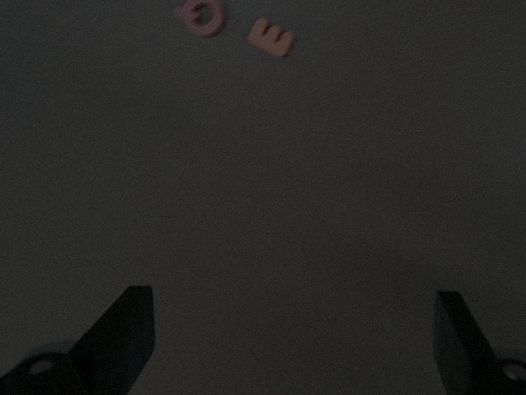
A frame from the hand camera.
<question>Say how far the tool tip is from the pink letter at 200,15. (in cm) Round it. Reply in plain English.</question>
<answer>The gap from the gripper tips to the pink letter at 200,15 is around 29 cm.</answer>
